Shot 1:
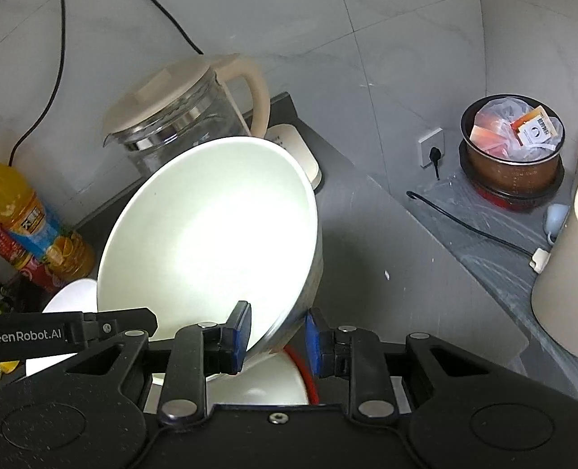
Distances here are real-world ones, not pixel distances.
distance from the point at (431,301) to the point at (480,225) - 40.1cm
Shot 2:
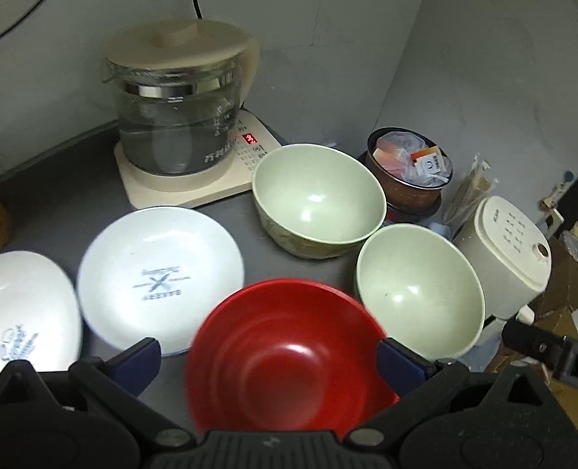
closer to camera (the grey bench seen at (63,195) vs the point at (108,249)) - the point at (108,249)
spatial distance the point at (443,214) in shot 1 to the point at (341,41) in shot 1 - 39.8cm
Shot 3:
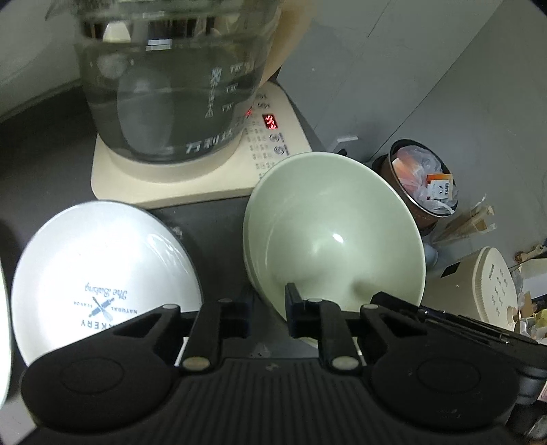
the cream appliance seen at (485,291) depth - 32.1cm
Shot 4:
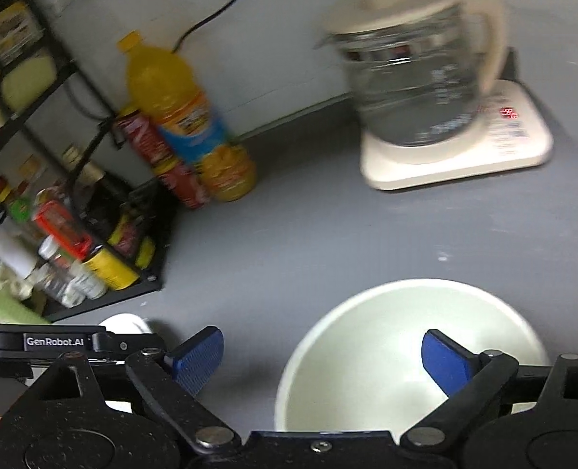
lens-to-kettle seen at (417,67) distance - 29.7cm
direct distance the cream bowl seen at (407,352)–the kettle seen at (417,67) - 25.6cm
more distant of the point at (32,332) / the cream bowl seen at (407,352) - the cream bowl seen at (407,352)
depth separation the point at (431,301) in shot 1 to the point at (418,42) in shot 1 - 29.5cm
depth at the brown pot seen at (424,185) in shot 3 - 54.6cm
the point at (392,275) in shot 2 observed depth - 38.2cm
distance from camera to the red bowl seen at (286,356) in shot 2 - 30.2cm
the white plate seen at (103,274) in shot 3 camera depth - 18.3cm
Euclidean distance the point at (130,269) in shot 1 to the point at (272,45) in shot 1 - 46.1cm
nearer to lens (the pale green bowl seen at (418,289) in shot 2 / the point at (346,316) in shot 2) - the point at (346,316) in shot 2
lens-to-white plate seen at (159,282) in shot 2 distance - 34.4cm
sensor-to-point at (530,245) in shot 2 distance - 53.1cm
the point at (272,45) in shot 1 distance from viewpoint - 49.8cm
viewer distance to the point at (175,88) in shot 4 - 42.1cm
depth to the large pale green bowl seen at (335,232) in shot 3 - 22.7cm
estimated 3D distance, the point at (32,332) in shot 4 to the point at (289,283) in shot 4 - 28.2cm
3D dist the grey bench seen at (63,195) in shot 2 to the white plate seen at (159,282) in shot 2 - 21.6cm
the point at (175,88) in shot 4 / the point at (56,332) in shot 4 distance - 34.5cm
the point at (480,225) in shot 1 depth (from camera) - 60.4cm
